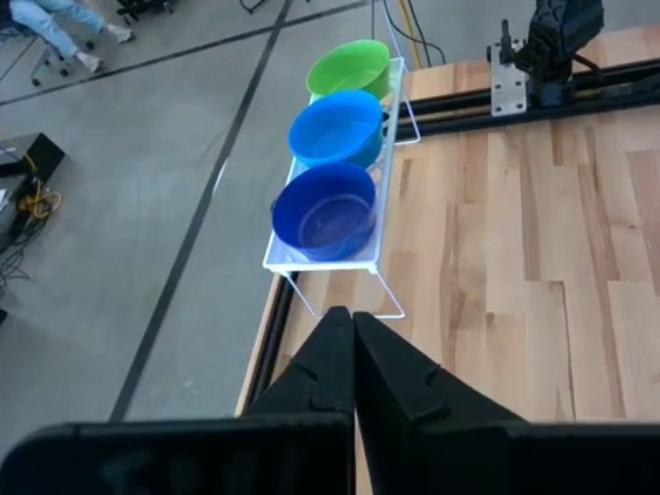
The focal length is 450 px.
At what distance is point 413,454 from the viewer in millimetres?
62

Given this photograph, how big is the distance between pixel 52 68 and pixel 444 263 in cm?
492.9

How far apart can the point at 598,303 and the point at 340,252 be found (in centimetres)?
30.2

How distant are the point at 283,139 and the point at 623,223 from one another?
1930mm

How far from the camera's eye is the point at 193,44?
134.18 inches

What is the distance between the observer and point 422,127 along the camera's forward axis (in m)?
0.754

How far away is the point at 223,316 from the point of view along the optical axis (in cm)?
177.1

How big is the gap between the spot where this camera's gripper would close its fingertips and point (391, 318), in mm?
492

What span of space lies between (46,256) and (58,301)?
0.438 m

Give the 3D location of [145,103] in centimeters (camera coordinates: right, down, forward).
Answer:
(-132.0, -102.5, 313.2)

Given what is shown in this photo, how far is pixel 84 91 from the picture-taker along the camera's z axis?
3.639 metres

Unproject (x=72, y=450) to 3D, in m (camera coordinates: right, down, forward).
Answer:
(-0.021, 0.017, 0.035)

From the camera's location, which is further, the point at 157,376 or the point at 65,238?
the point at 65,238

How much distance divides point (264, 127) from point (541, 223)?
2048mm

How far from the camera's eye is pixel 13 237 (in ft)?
8.915

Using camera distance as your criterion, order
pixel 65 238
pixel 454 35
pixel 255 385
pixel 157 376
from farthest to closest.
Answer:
1. pixel 65 238
2. pixel 454 35
3. pixel 157 376
4. pixel 255 385

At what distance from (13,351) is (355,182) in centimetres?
236.1

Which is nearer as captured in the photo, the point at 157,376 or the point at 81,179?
the point at 157,376

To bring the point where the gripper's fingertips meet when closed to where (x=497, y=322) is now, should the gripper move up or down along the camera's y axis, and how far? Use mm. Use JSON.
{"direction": "down", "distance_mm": 70}

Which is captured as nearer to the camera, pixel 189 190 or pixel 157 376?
pixel 157 376

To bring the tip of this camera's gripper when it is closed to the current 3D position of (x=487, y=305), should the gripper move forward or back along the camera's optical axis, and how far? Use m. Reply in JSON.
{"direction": "forward", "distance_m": 0.445}

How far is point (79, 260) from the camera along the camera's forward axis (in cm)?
236.5

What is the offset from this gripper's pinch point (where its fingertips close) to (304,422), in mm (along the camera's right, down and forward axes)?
(-9, -5, -72)

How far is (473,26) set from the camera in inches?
90.08

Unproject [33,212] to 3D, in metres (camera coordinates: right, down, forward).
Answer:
(-1.917, -0.227, 2.802)

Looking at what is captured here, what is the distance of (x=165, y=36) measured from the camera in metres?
3.665

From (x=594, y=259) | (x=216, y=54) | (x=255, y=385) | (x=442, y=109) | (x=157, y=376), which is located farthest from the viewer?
(x=216, y=54)
